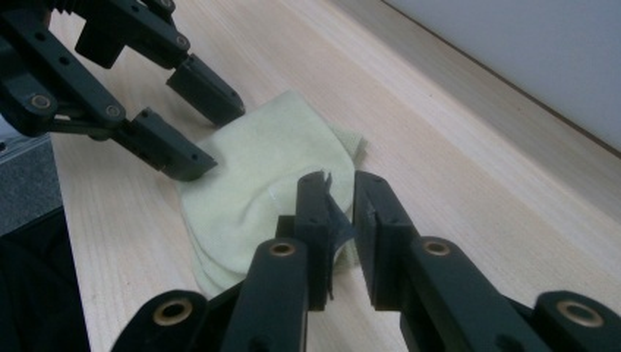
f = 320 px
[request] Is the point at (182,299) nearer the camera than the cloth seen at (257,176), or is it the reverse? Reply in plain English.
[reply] Looks like the point at (182,299).
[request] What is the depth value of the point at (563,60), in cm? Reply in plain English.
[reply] The depth is 14.2 cm.
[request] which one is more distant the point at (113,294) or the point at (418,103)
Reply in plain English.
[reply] The point at (418,103) is further away.
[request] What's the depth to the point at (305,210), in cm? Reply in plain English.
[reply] The depth is 7.7 cm.
